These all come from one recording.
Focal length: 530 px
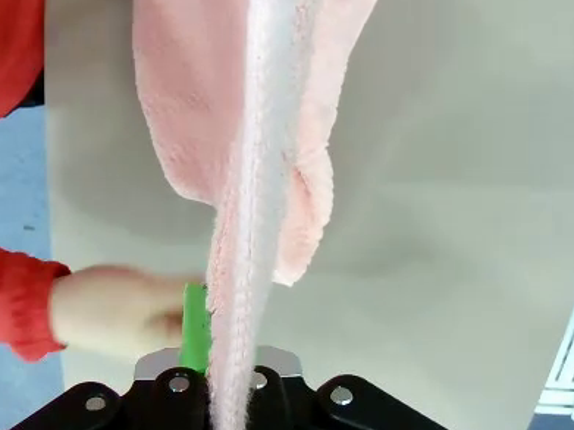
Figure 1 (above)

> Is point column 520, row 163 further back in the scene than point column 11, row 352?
No
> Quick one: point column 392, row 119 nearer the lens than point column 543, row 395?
Yes
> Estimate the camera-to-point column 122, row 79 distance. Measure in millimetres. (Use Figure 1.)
I'd estimate 518 mm.
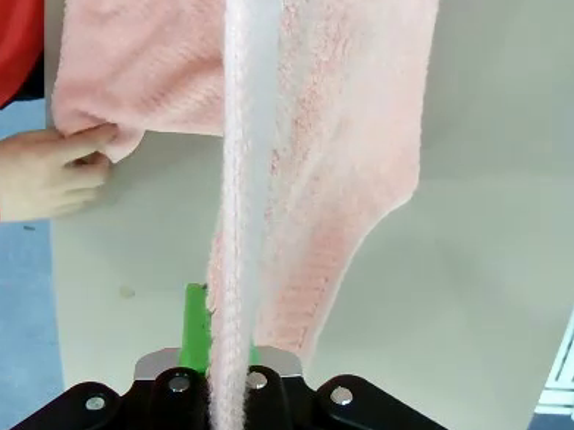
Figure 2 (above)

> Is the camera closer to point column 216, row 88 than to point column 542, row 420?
Yes
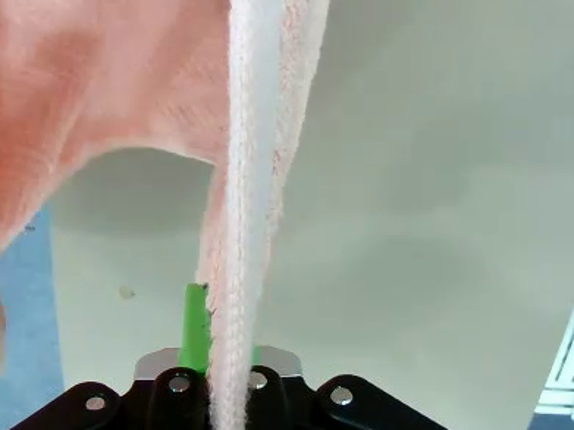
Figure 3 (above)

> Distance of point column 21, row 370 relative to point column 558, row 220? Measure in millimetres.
My estimate is 2050 mm.
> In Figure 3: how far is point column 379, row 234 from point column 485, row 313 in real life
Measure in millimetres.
It comes to 147 mm.
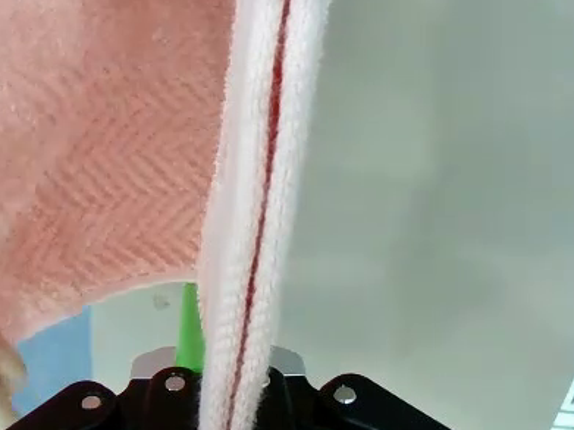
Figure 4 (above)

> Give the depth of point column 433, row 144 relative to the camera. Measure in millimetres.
Around 503 mm.
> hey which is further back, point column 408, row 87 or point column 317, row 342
Point column 317, row 342 sits farther back.
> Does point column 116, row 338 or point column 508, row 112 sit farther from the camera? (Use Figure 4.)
The more distant is point column 116, row 338.
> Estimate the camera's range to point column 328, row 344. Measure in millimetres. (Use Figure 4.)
Approximately 590 mm.
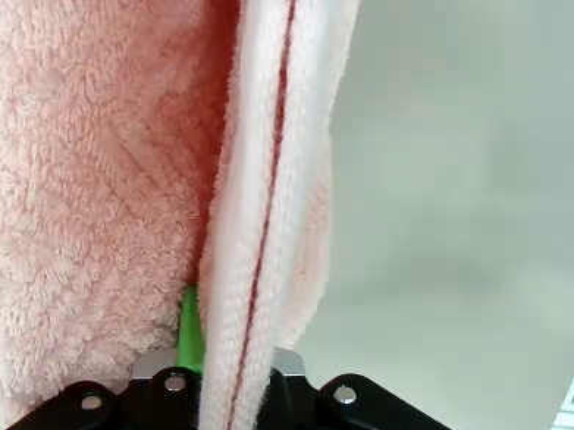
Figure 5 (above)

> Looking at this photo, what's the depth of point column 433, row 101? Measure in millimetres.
Maybe 492 mm.
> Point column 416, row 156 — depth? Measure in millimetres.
Estimated at 511 mm.
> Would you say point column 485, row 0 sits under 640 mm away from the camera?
Yes
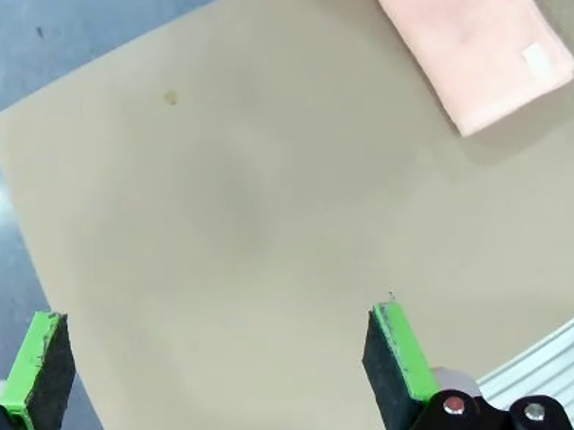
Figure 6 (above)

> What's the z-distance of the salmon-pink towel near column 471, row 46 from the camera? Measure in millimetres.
Roughly 618 mm.
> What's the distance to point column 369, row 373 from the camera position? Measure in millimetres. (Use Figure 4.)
It's roughly 590 mm from the lens.
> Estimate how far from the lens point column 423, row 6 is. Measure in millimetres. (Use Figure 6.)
Depth: 629 mm.
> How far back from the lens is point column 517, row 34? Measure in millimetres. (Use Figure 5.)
Estimated at 455 mm.
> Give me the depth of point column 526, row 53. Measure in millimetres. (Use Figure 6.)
It's about 613 mm away.
